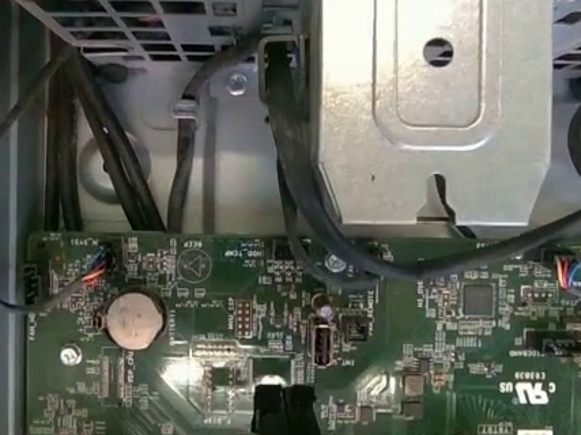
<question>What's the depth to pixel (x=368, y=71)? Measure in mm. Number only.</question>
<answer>111</answer>
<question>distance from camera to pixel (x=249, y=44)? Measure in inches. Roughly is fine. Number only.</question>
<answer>6</answer>
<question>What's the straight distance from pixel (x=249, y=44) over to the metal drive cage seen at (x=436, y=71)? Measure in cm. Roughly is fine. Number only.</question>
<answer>7</answer>
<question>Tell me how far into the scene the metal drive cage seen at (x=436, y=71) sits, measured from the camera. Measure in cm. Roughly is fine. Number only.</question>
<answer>11</answer>
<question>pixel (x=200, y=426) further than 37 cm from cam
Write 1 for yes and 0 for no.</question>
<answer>0</answer>
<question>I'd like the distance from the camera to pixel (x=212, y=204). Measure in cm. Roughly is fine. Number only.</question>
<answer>21</answer>
